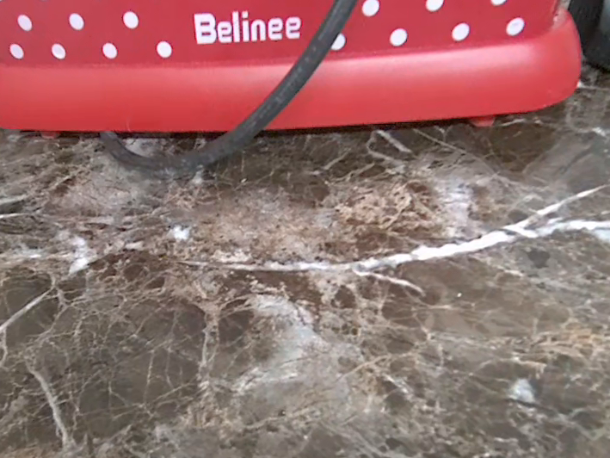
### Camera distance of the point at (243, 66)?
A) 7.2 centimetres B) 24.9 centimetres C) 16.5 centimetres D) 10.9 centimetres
B

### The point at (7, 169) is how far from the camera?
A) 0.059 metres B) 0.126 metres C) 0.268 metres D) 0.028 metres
C

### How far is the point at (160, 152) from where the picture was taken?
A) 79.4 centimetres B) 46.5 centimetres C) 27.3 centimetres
C

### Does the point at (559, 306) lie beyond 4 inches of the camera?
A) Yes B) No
A

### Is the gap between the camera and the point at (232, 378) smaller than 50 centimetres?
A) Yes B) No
A

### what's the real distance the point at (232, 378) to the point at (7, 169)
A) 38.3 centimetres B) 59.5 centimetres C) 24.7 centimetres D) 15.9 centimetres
D

